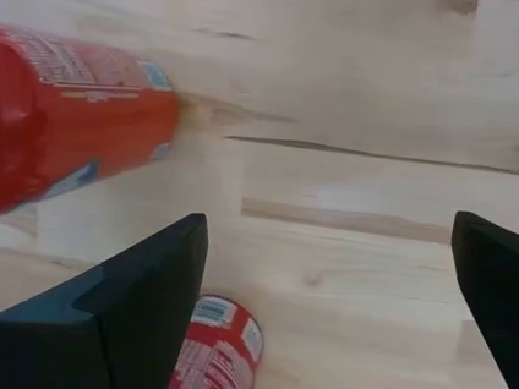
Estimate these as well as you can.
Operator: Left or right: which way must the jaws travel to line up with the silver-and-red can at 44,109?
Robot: From the hand's current position, the silver-and-red can at 44,109 is to the left.
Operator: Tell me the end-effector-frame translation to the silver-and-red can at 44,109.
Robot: In the end effector's own frame, reaching the silver-and-red can at 44,109 takes a move of 9.0 cm to the left, 3.0 cm up and 2.5 cm forward.
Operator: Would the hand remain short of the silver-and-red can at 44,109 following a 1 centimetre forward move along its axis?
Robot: yes
